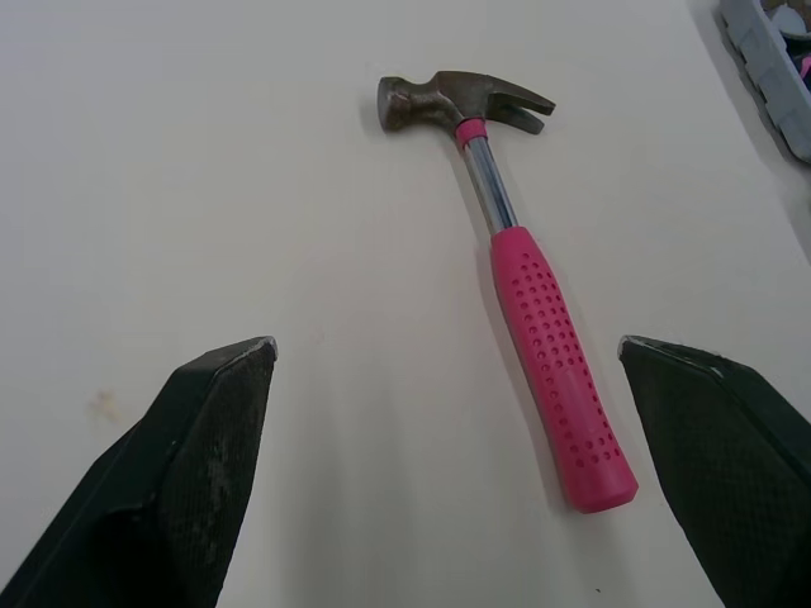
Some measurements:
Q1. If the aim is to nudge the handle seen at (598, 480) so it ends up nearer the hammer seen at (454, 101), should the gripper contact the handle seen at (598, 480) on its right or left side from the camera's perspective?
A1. Right.

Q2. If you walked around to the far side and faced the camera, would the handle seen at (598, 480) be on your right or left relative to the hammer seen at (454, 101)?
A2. Left.

